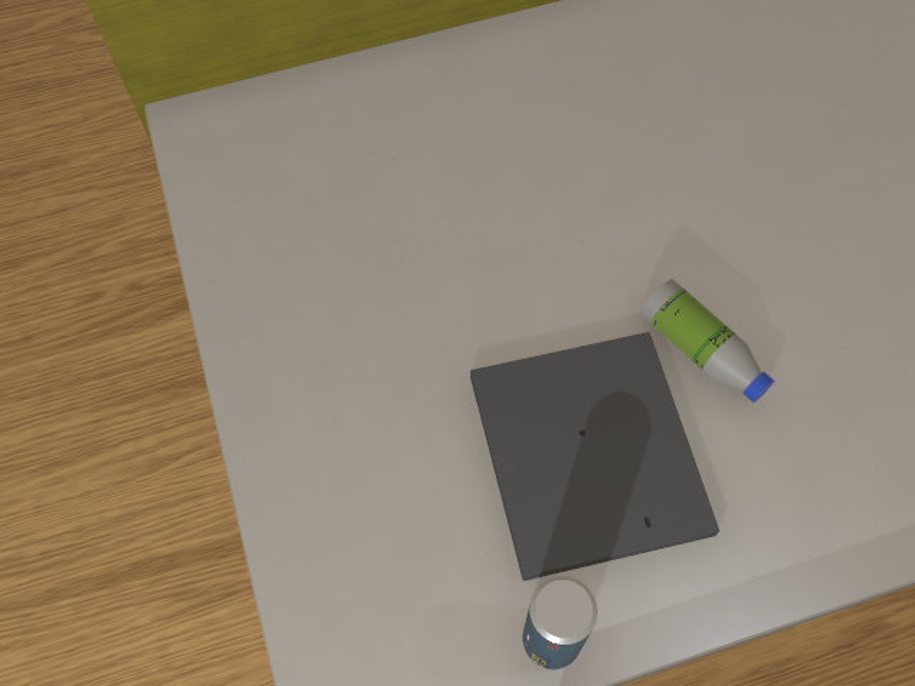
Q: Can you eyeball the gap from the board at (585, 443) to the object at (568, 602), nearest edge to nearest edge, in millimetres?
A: 30
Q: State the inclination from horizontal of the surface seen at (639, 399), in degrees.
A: 0
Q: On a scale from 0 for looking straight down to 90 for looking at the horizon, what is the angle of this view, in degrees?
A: 26
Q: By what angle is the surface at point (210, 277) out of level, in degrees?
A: 0
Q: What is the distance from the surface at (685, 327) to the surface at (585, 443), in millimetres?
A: 153
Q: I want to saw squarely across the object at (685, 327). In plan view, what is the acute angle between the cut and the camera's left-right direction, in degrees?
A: 40
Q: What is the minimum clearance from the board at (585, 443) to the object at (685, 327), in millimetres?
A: 8
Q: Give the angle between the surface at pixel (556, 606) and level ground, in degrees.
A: 0
